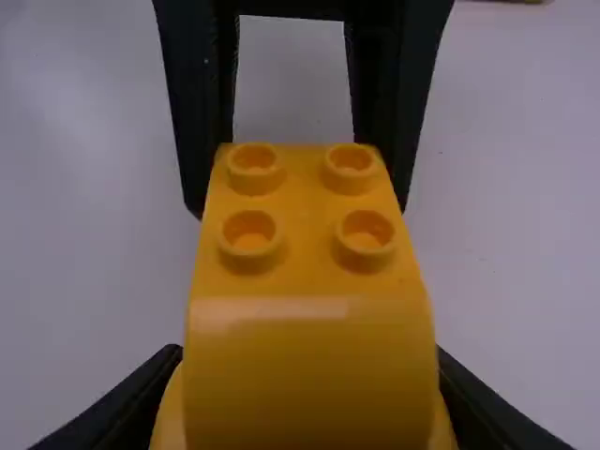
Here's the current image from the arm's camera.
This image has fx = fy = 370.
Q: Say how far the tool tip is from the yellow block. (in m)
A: 0.040 m
